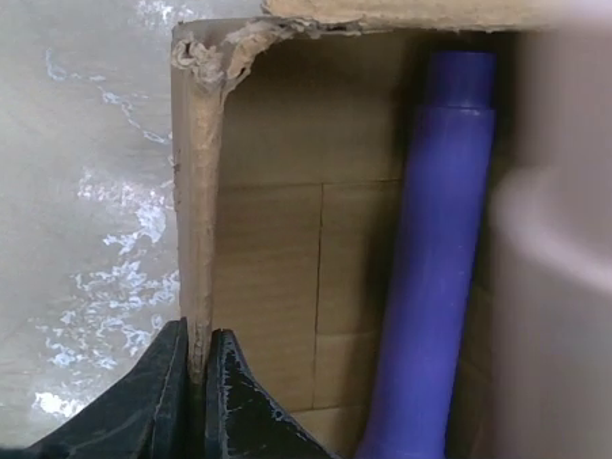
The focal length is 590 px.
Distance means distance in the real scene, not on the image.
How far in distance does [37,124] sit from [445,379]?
0.801 feet

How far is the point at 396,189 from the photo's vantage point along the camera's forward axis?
261 millimetres

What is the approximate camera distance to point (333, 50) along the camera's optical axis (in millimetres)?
233

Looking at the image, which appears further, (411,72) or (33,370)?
(33,370)

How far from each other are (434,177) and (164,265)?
15.4cm

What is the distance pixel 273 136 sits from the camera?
238mm

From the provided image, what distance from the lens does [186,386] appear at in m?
0.101

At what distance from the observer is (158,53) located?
316mm

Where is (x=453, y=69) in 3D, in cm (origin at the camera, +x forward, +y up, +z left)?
(23.3, 6.1, -5.6)

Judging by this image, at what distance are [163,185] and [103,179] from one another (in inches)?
1.30

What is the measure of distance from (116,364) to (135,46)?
0.176 metres

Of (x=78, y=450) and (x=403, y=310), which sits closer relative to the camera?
(x=78, y=450)

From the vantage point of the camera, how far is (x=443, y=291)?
0.835 ft

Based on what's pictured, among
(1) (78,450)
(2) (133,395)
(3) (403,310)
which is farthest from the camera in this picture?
(3) (403,310)

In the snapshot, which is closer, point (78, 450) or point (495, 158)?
point (78, 450)

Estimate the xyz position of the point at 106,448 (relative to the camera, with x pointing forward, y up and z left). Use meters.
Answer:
(0.070, -0.027, 0.025)

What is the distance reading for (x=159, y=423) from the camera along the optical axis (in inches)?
3.19

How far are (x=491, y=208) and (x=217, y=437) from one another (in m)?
0.204

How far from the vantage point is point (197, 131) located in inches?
4.27

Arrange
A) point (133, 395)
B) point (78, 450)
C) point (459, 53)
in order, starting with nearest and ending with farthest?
point (78, 450) < point (133, 395) < point (459, 53)

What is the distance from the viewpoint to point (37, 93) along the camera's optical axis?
0.999 ft

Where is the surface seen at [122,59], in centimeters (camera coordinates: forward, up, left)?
(31.3, 9.4, 10.1)
